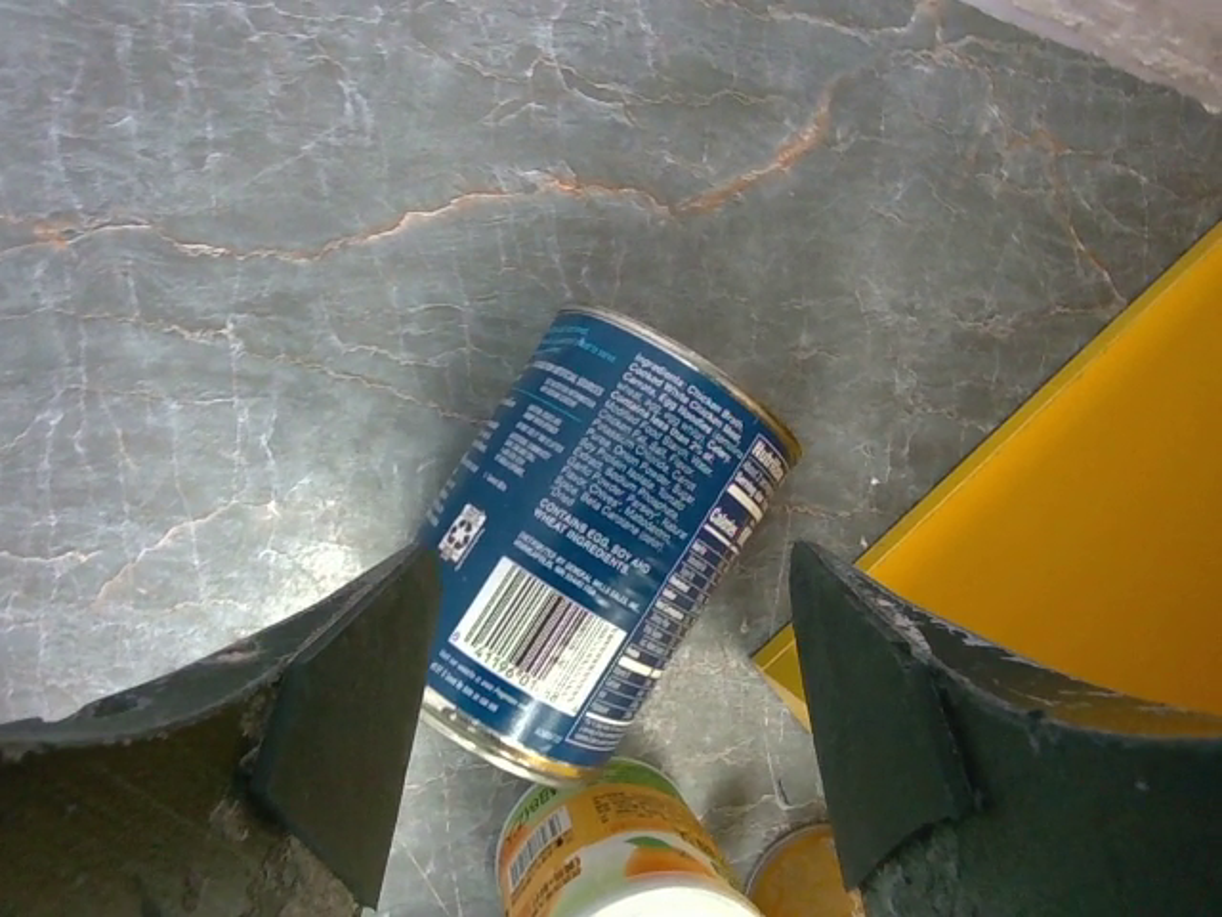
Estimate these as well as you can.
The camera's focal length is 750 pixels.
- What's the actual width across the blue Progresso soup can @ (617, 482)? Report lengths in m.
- Approximately 0.075 meters.
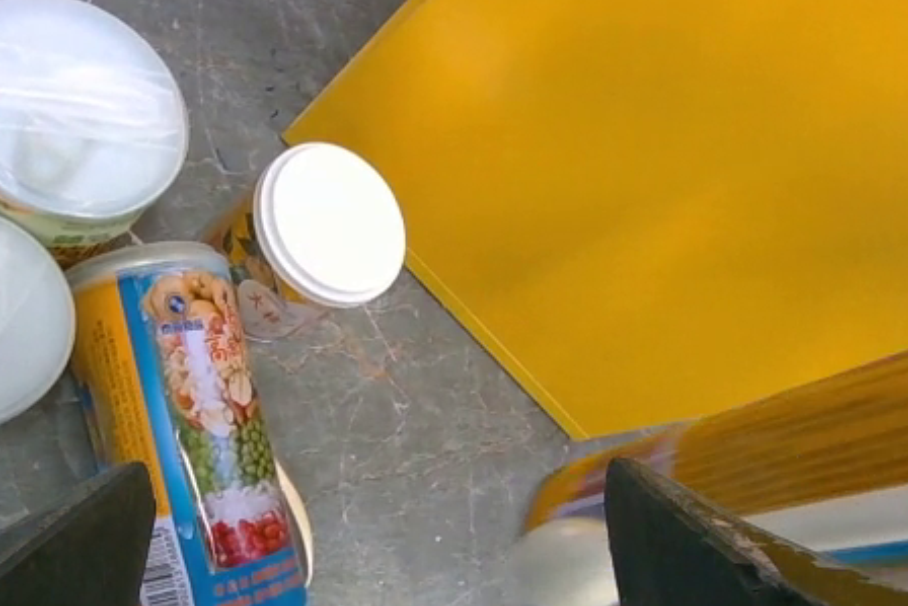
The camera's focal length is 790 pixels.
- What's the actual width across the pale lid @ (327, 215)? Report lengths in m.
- Approximately 0.065 meters.
